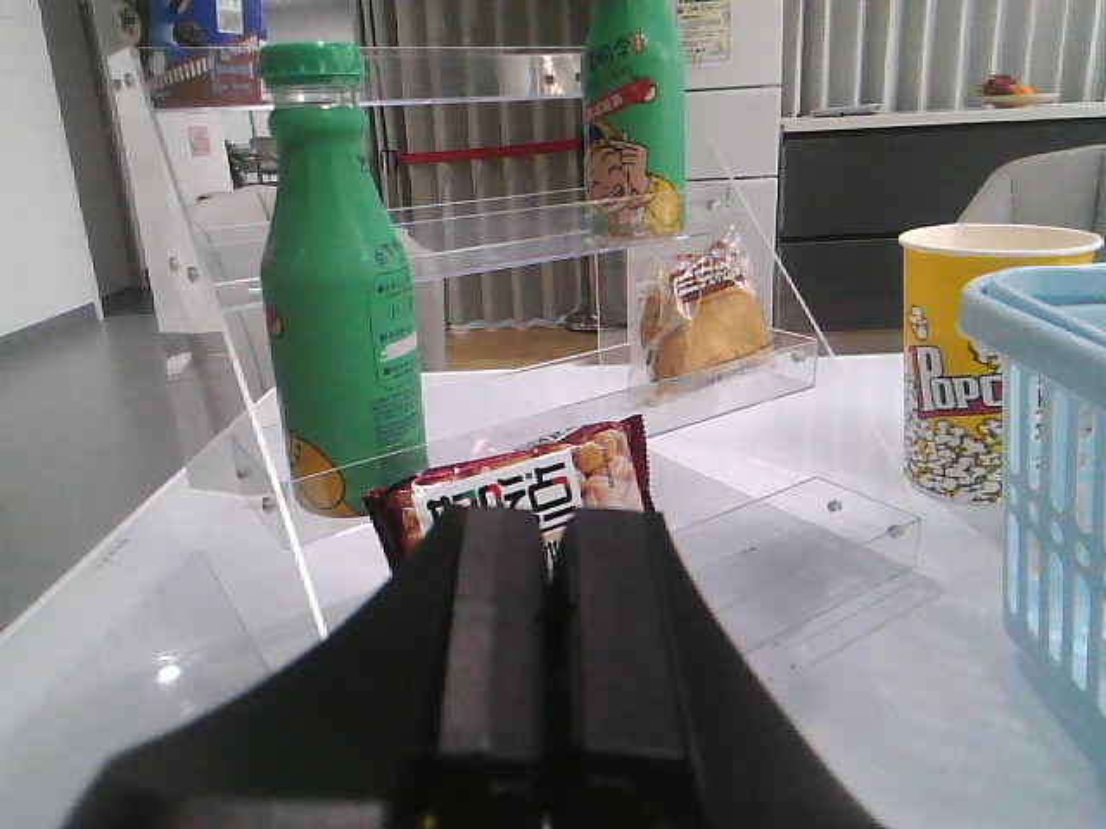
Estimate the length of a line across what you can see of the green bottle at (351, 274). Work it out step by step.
Real size ~ 6.4 cm
Edges: (261, 285), (410, 267)
Size in the image = sqrt((410 - 261)**2 + (285 - 267)**2) = 150 px
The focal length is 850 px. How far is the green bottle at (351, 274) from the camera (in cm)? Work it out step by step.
Distance = focal length * real size / size in the image = 850 * 6.4 / 150 = 36.3 cm
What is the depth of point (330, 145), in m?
0.35
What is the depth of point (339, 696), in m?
0.07
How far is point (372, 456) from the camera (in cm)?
37.7
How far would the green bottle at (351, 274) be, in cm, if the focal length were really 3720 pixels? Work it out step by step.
Distance = focal length * real size / size in the image = 3720 * 6.4 / 150 = 158.7 cm
